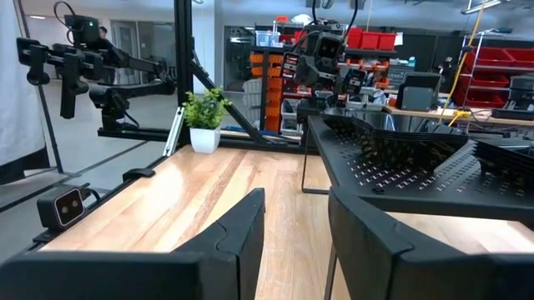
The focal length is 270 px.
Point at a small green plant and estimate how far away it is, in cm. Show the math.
Location: (204, 107)
Endpoints: (184, 109), (224, 109)
Size in pixels = 224 - 184 = 40 px
True size ~ 10.1 cm
Distance = focal length * true size / size in pixels = 270 * 10.1 / 40 = 68.2 cm
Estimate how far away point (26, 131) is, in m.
2.08
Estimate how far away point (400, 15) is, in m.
4.03
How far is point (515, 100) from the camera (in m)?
3.35
